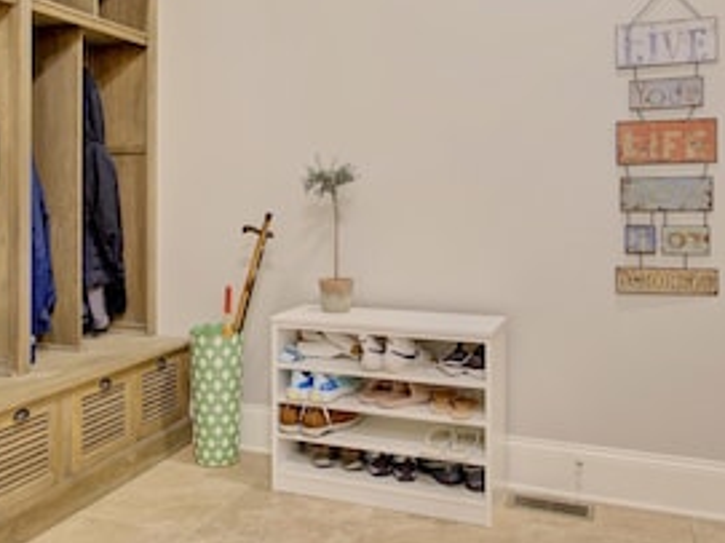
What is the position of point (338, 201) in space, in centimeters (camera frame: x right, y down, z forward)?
(-11, -29, 308)

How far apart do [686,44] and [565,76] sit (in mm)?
398

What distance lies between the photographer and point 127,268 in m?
3.36

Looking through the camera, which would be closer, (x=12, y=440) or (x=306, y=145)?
(x=12, y=440)

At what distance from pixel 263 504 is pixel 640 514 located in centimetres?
129

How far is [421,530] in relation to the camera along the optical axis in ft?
8.50

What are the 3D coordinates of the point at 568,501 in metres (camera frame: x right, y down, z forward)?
(0.72, 0.80, 2.85)

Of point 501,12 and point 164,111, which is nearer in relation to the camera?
point 501,12

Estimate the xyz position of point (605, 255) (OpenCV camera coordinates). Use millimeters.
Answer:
(853, -70, 2779)

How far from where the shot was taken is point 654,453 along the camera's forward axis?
2799mm

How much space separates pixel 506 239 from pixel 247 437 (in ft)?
4.53

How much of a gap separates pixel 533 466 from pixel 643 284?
77 centimetres

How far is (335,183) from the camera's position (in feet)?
9.69

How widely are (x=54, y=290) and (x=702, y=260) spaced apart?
7.75 feet

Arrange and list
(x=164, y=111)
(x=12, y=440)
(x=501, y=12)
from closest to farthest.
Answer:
(x=12, y=440)
(x=501, y=12)
(x=164, y=111)

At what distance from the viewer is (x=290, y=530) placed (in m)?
2.55

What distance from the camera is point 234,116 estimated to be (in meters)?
3.21

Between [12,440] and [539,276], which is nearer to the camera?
[12,440]

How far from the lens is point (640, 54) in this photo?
2.66 meters

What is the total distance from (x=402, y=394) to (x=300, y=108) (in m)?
1.22

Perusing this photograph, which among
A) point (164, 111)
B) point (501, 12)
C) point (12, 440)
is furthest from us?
point (164, 111)

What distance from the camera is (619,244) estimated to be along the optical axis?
2.76m

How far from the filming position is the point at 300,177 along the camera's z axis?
10.3 ft
